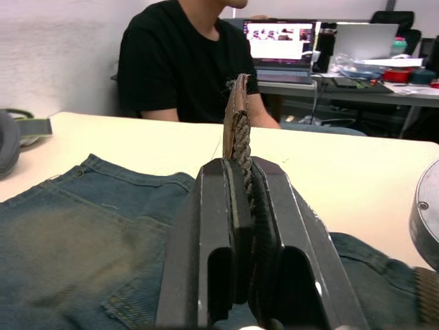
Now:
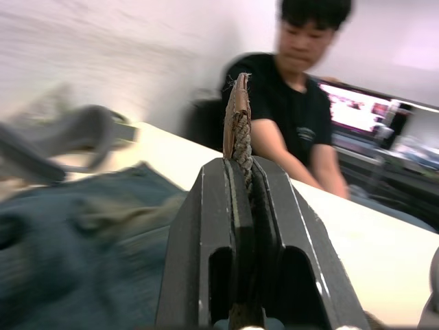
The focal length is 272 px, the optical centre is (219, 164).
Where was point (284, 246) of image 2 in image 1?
on the gripper
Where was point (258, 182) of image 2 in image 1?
on the gripper
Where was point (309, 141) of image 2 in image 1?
hidden
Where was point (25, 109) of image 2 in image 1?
out of view
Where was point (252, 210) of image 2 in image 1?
on the gripper
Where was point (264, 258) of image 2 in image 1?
on the gripper
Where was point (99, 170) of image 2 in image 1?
[16, 176]
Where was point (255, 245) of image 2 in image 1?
on the gripper
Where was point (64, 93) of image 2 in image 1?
out of view
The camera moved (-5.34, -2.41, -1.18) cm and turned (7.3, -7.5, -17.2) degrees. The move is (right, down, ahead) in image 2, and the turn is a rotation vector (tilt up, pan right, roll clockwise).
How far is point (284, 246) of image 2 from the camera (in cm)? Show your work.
Same point in image 1: it moves with the camera, so can't triangulate
Depth by eye ≈ 5.7 cm
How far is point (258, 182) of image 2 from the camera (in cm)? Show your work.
Same point in image 1: it moves with the camera, so can't triangulate
Depth by eye ≈ 7.1 cm
